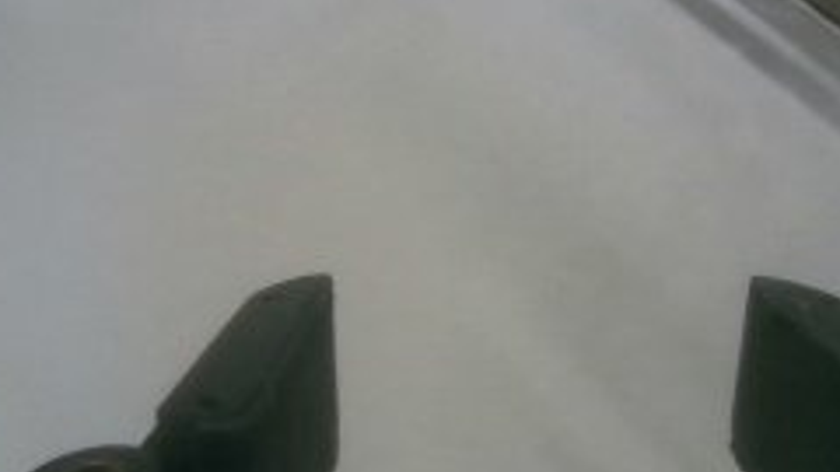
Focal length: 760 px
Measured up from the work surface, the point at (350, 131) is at 0.0 cm.
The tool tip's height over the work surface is 7.7 cm.
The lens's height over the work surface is 18.5 cm.
